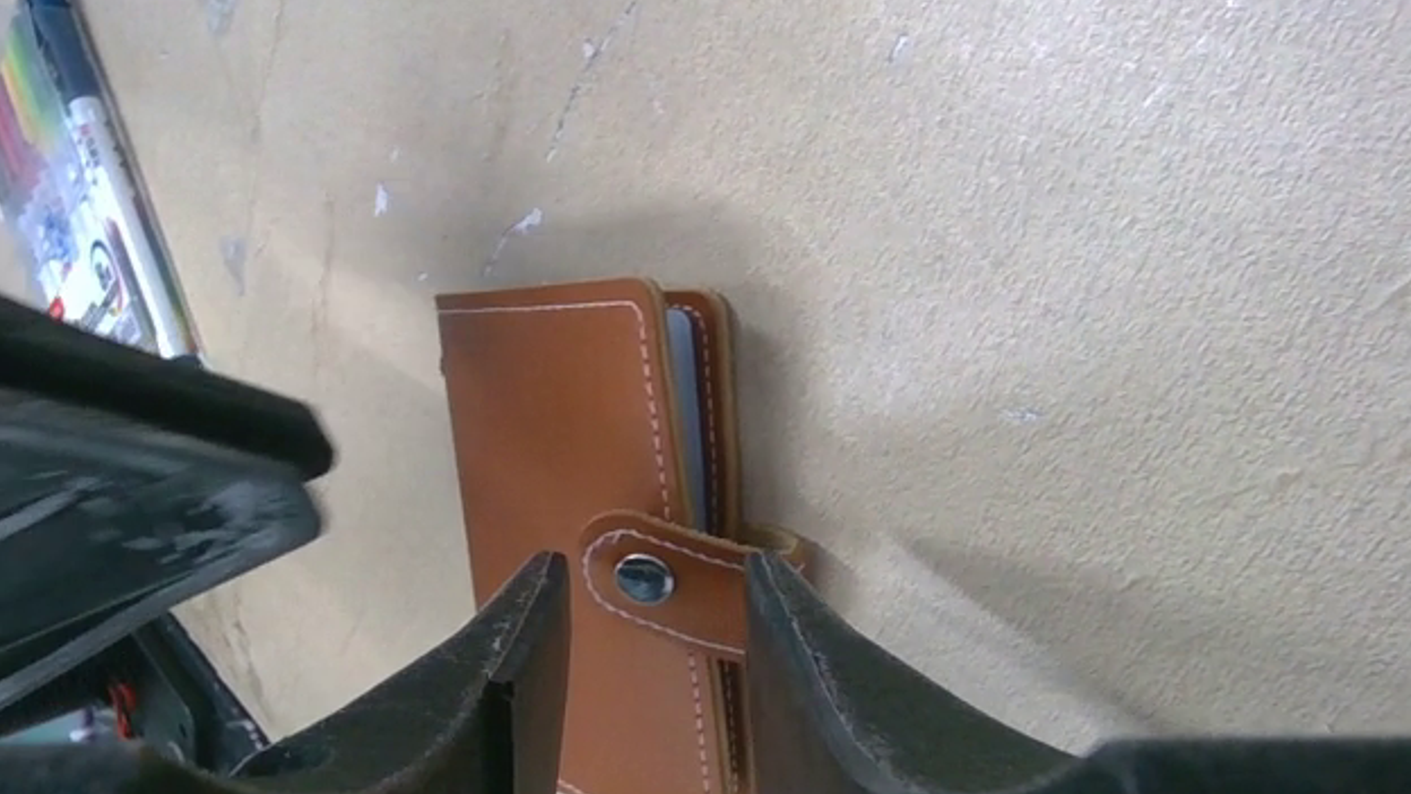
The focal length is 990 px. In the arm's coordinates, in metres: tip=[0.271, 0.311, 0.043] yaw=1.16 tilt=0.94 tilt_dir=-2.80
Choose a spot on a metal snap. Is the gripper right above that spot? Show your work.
Metal snap: pixel (643, 575)
Where the gripper would land: (695, 553)
Offset right in the image ≈ -0.010 m
Offset up in the image ≈ -0.005 m
Image right, in the arm's axes = (cos(yaw), sin(yaw)) = (cos(1.16), sin(1.16)) = (0.399, 0.917)
Image up, in the arm's axes = (-sin(yaw), cos(yaw)) = (-0.917, 0.399)
Move = offset right × image right + offset up × image up = -0.010 × (0.399, 0.917) + (-0.005) × (-0.917, 0.399) = (0.001, -0.011) m
Target = tip + move = (0.271, 0.311) + (0.001, -0.011) = (0.272, 0.300) m
Length of the move = √(0.001² + (-0.011)²) = 0.011 m
Lined up (within 0.02 m)? 0.011 < 0.02, so yes
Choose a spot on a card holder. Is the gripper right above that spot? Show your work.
Card holder: pixel (589, 487)
Where the gripper would land: (695, 553)
Offset right in the image ≈ -0.029 m
Offset up in the image ≈ 0.005 m
Image right, in the arm's axes = (cos(yaw), sin(yaw)) = (cos(1.16), sin(1.16)) = (0.399, 0.917)
Image up, in the arm's axes = (-sin(yaw), cos(yaw)) = (-0.917, 0.399)
Move = offset right × image right + offset up × image up = -0.029 × (0.399, 0.917) + 0.005 × (-0.917, 0.399) = (-0.016, -0.025) m
Target = tip + move = (0.271, 0.311) + (-0.016, -0.025) = (0.255, 0.286) m
Length of the move = √((-0.016)² + (-0.025)²) = 0.030 m
Lined up (within 0.02 m)? 0.030 ≥ 0.02, so no
